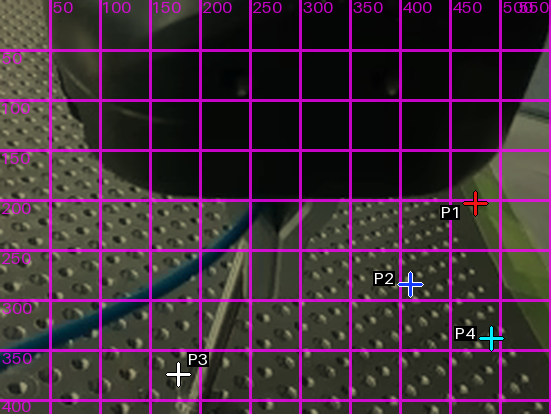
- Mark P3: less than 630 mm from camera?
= Yes.
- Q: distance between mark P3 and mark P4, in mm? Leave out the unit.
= 192
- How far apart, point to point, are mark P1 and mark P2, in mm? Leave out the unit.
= 171
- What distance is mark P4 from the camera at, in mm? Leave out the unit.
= 391
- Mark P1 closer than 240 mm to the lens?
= No.
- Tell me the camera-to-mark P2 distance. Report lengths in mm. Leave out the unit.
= 413
